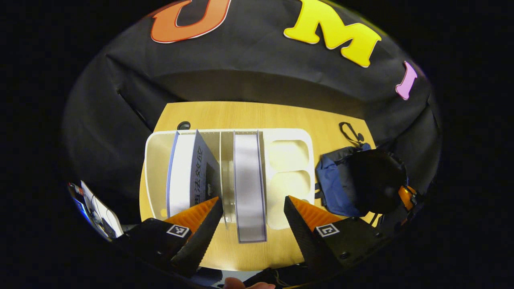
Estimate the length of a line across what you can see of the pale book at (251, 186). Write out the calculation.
Real size ≈ 3.5 cm
Opposite edges: (234, 188), (264, 186)
Size in the image = √((264 - 234)² + (188 - 186)²) = 30 px
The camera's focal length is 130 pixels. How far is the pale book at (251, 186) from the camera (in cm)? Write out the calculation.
Distance = focal length × real size / size in the image = 130 × 3.5 / 30 = 15.2 cm
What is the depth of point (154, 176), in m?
0.20
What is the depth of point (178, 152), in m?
0.14
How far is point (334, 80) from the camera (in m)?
0.34
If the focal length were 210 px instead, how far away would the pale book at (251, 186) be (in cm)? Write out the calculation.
Distance = focal length × real size / size in the image = 210 × 3.5 / 30 = 24.5 cm
